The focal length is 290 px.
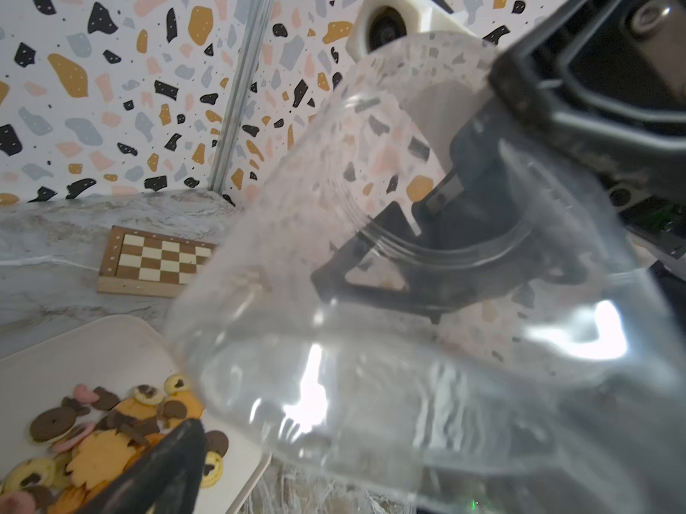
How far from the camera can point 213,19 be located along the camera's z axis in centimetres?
59.2

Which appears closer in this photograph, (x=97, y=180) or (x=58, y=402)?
(x=58, y=402)

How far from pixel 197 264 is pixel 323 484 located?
0.365 m

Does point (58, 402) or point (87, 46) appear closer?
point (58, 402)

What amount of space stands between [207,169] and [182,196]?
0.378 ft

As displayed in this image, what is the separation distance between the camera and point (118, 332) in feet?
1.208

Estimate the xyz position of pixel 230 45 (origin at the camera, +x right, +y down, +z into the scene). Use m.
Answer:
(-0.244, -0.430, 0.648)

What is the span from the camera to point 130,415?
0.977 feet

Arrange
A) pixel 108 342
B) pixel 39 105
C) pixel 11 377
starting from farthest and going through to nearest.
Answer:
pixel 39 105, pixel 108 342, pixel 11 377

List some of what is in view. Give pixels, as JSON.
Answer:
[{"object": "tilted clear jar", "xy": [433, 356]}]

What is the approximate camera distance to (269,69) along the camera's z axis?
27.87 inches

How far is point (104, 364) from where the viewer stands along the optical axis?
333 mm

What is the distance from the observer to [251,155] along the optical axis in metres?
0.785

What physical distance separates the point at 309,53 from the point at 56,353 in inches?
26.58

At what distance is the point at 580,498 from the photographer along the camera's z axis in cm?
5.9

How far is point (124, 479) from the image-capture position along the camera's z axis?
0.220ft

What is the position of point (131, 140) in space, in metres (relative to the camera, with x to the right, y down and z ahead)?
(-0.415, -0.213, 0.584)

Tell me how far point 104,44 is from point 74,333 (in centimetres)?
42.5
